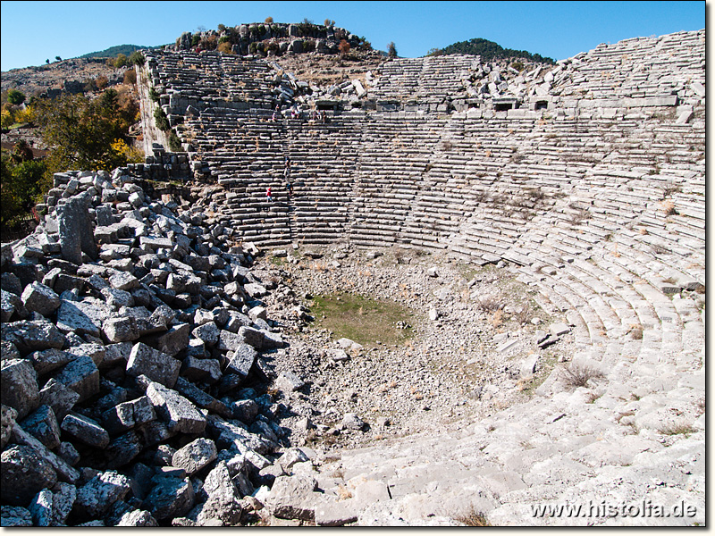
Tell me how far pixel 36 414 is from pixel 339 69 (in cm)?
3323

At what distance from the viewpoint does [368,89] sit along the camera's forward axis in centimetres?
2719

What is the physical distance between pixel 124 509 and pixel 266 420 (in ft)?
9.22

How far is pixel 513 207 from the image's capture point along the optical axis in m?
14.1

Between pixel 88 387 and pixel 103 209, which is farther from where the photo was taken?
pixel 103 209

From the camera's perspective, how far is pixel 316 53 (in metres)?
37.6

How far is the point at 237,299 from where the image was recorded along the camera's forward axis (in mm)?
10305

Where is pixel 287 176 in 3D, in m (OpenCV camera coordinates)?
(-2.66, -3.47, 16.89)

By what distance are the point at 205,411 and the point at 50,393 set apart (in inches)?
71.3

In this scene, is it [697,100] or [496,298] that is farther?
[697,100]

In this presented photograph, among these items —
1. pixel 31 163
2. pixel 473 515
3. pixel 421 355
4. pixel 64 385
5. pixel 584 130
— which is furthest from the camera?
pixel 31 163

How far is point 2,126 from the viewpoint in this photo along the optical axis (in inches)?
1944

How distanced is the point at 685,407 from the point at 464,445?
2.67m

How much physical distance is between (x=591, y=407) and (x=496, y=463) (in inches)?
74.7

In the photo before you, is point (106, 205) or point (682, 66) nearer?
point (106, 205)

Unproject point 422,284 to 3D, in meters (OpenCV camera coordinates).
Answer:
(1.75, 0.45, 12.04)

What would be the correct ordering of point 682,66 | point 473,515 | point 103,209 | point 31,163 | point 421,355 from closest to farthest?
point 473,515 → point 421,355 → point 103,209 → point 682,66 → point 31,163

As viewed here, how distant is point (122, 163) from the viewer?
2273 cm

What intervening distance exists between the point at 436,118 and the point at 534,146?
5032 millimetres

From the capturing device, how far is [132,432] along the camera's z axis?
4.85 meters

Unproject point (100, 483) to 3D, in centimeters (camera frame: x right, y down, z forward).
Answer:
(-236, 198, 410)

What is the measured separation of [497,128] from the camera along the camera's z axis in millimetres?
18562

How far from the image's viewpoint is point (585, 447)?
4992 millimetres
